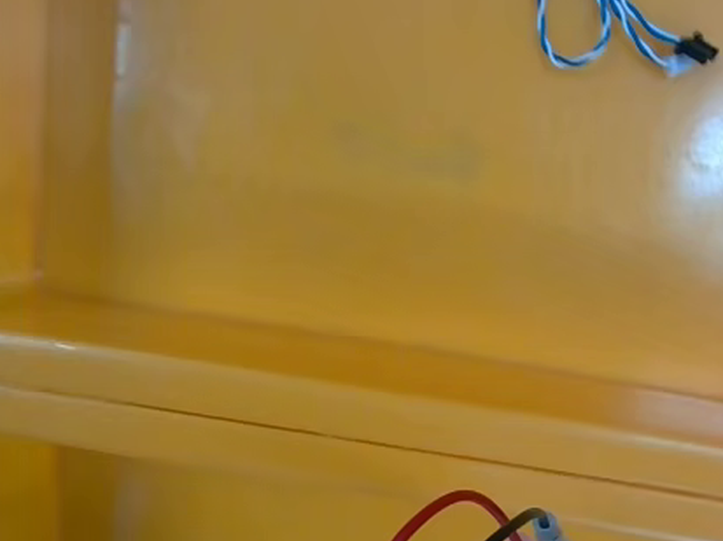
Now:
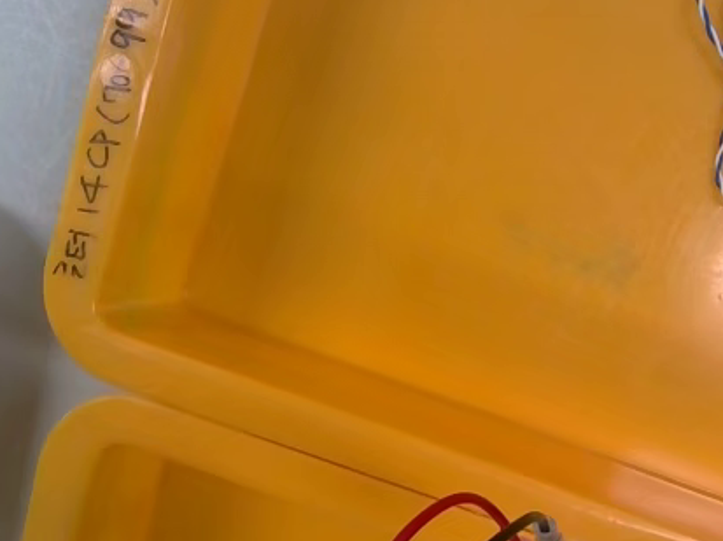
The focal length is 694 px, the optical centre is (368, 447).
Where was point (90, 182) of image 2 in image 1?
out of view
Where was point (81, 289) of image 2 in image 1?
out of view
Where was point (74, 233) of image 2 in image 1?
out of view
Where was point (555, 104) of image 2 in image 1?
[358, 4]
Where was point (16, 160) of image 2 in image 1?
out of view
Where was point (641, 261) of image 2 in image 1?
[485, 149]
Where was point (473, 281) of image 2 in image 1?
[319, 207]
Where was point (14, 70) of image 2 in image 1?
out of view
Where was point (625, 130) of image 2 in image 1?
[436, 14]
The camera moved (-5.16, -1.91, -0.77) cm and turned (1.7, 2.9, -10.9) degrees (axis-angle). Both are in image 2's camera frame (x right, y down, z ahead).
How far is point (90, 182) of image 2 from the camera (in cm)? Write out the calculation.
Same point in image 1: out of view, so can't triangulate
Estimated depth ≈ 18.6 cm
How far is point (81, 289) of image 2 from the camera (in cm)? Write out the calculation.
Same point in image 1: out of view, so can't triangulate
Estimated depth ≈ 19.2 cm
